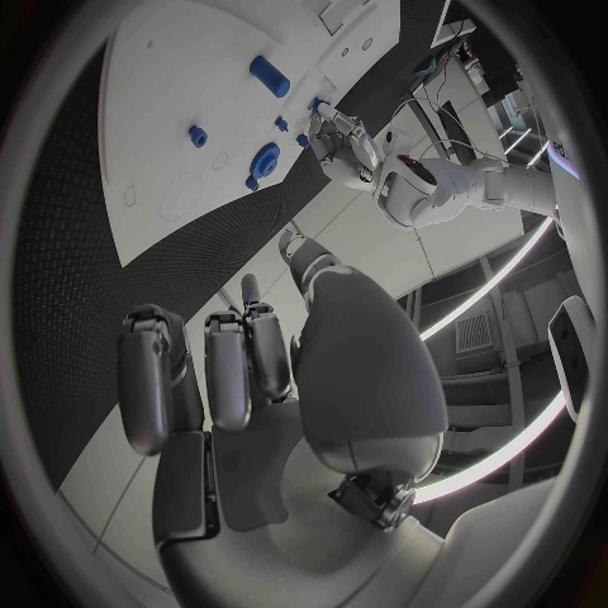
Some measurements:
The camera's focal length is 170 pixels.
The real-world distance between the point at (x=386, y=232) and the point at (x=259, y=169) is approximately 1.47 m.
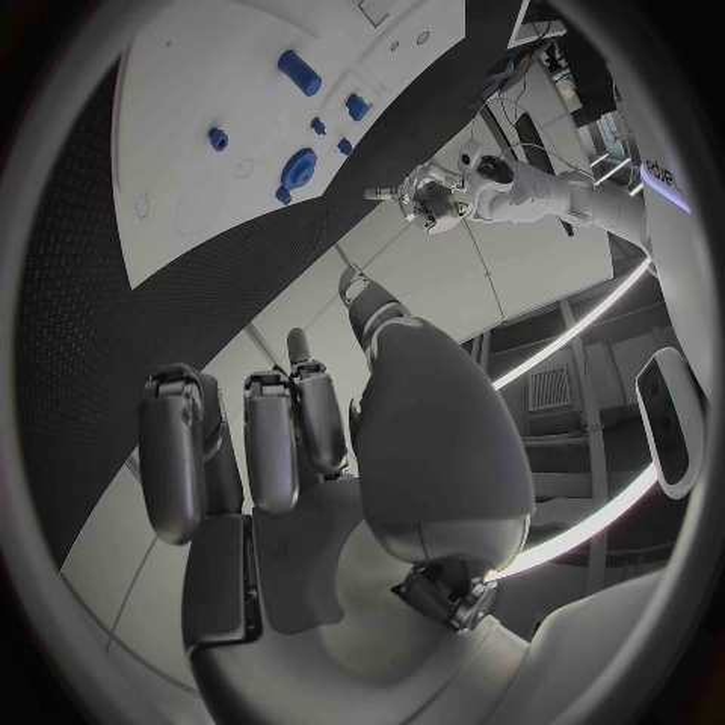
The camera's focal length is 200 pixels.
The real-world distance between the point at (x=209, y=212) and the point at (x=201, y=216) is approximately 0.01 m.
